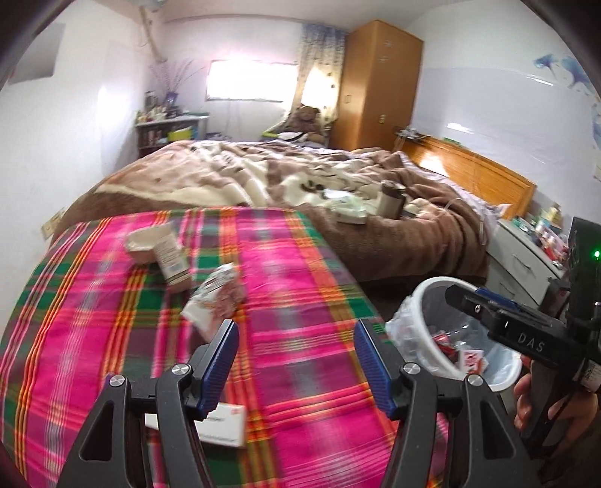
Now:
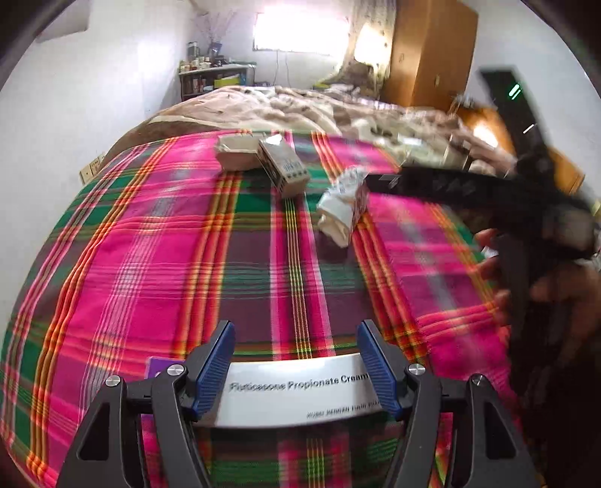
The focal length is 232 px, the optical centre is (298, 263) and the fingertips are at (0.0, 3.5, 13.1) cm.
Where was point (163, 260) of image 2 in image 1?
[88, 349]
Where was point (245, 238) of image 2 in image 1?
[140, 334]
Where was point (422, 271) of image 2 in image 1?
[285, 360]
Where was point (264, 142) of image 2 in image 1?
[160, 241]
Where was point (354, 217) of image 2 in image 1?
[220, 314]
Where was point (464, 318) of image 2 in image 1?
[326, 403]
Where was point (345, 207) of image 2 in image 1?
[204, 310]
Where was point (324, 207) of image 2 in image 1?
[187, 312]
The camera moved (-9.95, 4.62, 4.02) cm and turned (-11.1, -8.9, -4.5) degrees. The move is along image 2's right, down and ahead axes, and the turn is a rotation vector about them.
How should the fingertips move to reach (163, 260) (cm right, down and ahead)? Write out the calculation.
Same point in image 1: (88, 349)
Lens distortion: too large to triangulate
Depth ≈ 17.4 cm
Right of the camera ≈ -11.5 cm
Down from the camera ≈ -0.3 cm
From the fingertips = (right, down, depth) - fingertips = (-11.5, -0.3, 17.4) - (0.0, 3.5, 13.1) = (-11.5, -3.8, 4.3) cm
Between the fingers? no
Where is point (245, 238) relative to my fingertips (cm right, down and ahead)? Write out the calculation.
Same point in image 1: (140, 334)
Lens distortion: too large to triangulate
Depth ≈ 20.1 cm
Right of the camera ≈ -4.7 cm
Down from the camera ≈ -2.3 cm
From the fingertips = (right, down, depth) - fingertips = (-4.7, -2.3, 20.1) - (0.0, 3.5, 13.1) = (-4.7, -5.8, 7.0) cm
Between the fingers? no
